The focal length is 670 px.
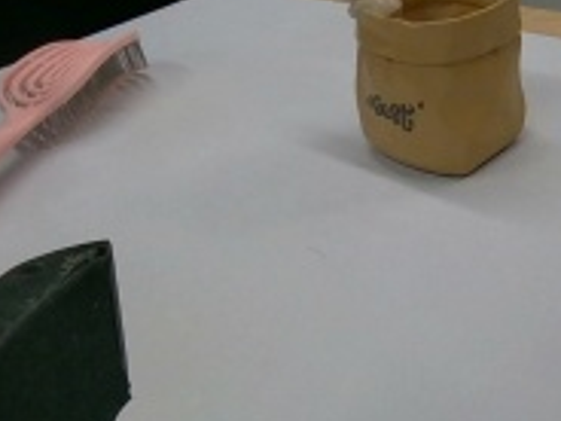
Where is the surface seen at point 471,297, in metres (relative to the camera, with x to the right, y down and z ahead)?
(0.071, 0.033, 0.240)

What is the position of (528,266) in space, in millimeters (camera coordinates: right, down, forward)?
(96, 22, 245)

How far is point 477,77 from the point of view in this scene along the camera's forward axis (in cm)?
28.2

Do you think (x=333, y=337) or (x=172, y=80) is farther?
(x=172, y=80)

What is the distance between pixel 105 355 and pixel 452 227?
0.696 feet

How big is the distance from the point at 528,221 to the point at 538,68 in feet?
0.529

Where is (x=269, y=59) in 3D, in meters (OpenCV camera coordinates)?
(-0.006, -0.112, 0.501)

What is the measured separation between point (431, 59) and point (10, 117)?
271 millimetres

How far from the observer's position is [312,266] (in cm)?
27.9

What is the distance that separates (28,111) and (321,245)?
235 mm

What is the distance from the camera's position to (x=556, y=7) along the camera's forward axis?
59.24 inches

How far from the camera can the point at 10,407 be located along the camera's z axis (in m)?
0.073

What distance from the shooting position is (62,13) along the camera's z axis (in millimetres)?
1230

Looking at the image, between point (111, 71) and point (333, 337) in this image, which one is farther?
point (111, 71)

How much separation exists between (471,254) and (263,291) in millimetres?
85

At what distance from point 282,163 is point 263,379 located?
154mm

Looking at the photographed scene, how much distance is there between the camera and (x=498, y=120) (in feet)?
0.977

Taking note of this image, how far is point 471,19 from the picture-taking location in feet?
0.875

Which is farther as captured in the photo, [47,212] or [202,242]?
[47,212]

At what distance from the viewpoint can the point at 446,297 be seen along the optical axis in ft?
0.797

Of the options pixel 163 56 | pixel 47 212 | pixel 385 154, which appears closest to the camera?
pixel 385 154

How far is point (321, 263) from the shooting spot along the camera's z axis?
0.279m

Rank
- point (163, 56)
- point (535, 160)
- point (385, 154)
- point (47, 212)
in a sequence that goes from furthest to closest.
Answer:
point (163, 56), point (47, 212), point (385, 154), point (535, 160)
